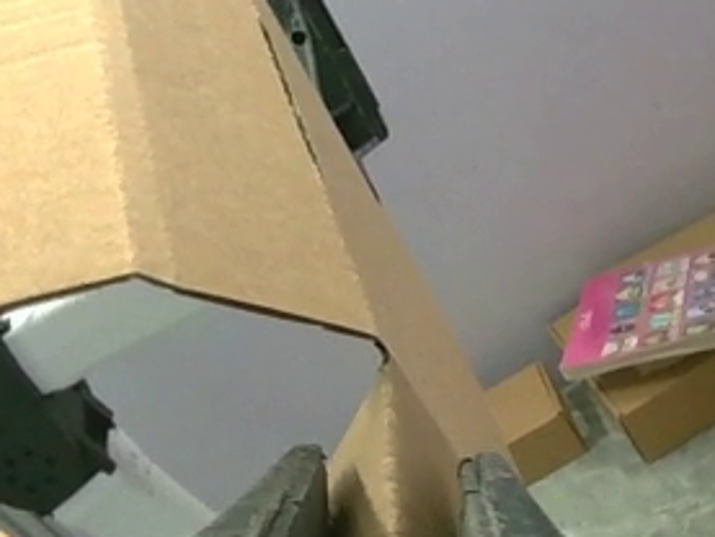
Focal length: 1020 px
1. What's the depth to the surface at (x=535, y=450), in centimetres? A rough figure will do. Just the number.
93
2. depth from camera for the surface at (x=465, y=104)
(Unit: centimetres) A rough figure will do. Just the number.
92
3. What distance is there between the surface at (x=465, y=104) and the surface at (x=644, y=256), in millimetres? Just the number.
222
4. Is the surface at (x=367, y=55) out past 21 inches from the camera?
Yes
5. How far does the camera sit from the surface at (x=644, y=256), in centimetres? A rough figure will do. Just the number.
95
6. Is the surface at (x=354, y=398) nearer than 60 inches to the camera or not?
Yes
